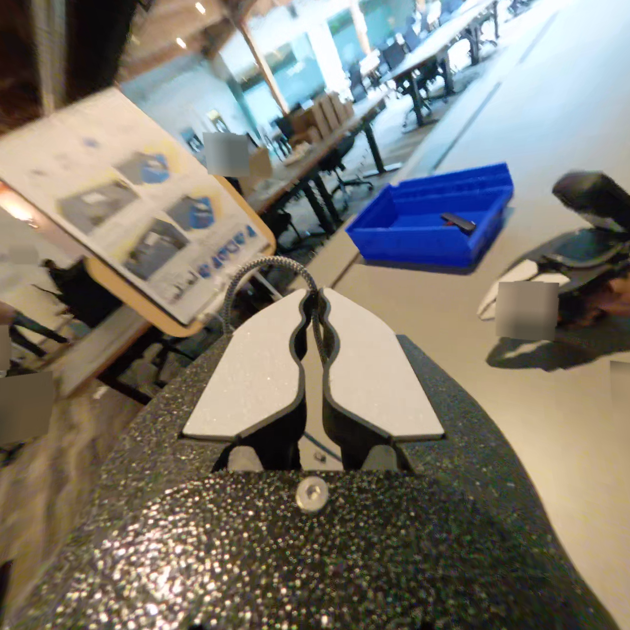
Q: I need to know: is the spot at pixel column 487, row 217 over 21 centimetres from the camera? (Y/N)
A: Y.
Q: Could you estimate how far the spot at pixel column 30, row 8 is from the camera? I need it in centimeters. Digits only.
A: 240.2
Q: What's the 3D distance the spot at pixel column 48, row 499 to the spot at pixel column 332, row 402? I need it in centimeters. Digits only.
A: 313.4
Q: Depth of the spot at pixel column 332, row 402 from the viewer? I need it in centimeters. Digits only.
A: 7.2
Q: Looking at this photo, is the spot at pixel column 141, row 341 or the spot at pixel column 406, row 595 farther from where the picture was taken?
A: spot at pixel column 141, row 341
Q: So how far away from us is the spot at pixel column 48, row 499 in this picture? I need it in centimeters. Digits only.
A: 201.3
Q: For this image, determine the depth of the spot at pixel column 543, row 601. I need it in centimeters. Digits only.
A: 3.9
Q: For the log: distance between the spot at pixel column 30, row 8 and the spot at pixel column 543, row 601? I need it in centimeters. Digits only.
A: 452.5
